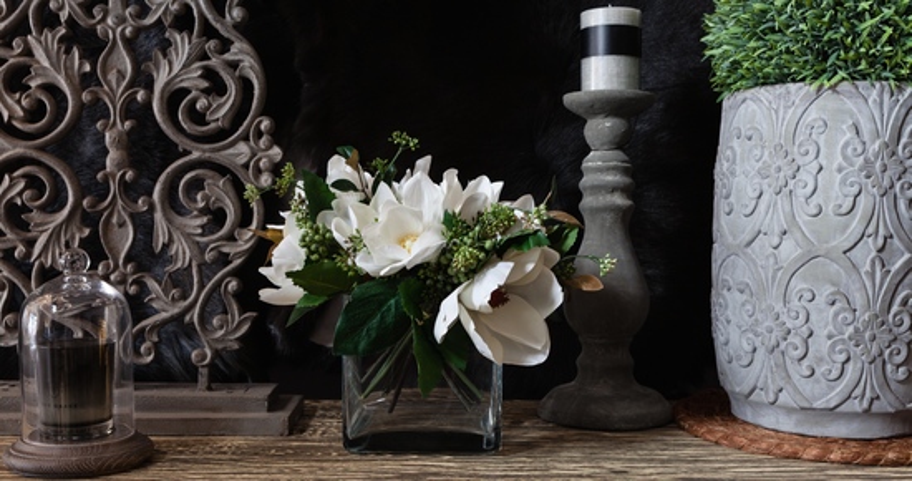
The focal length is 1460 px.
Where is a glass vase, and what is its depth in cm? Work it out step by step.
Location: (418, 415)
Opposite edges: (342, 405), (499, 410)
Apparent size = sqrt((499 - 342)**2 + (410 - 405)**2) = 157 px
Actual size ~ 14.5 cm
Distance from the camera = focal length * actual size / apparent size = 1460 * 14.5 / 157 = 134.8 cm
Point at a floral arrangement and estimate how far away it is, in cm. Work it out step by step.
Location: (420, 262)
Opposite edges: (247, 196), (599, 286)
Apparent size = sqrt((599 - 247)**2 + (286 - 196)**2) = 363 px
Actual size ~ 32.2 cm
Distance from the camera = focal length * actual size / apparent size = 1460 * 32.2 / 363 = 129.5 cm
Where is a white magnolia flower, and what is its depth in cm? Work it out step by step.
Location: (506, 307)
Opposite edges: (438, 340), (559, 257)
Apparent size = sqrt((559 - 438)**2 + (340 - 257)**2) = 147 px
Actual size ~ 13.0 cm
Distance from the camera = focal length * actual size / apparent size = 1460 * 13.0 / 147 = 129.1 cm
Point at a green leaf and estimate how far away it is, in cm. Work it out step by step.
Location: (370, 319)
Opposite edges: (342, 354), (397, 282)
Apparent size = sqrt((397 - 342)**2 + (354 - 282)**2) = 91 px
Actual size ~ 7.9 cm
Distance from the camera = focal length * actual size / apparent size = 1460 * 7.9 / 91 = 126.7 cm
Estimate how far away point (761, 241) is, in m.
1.35
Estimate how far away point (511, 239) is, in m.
1.28
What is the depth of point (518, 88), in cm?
158.8
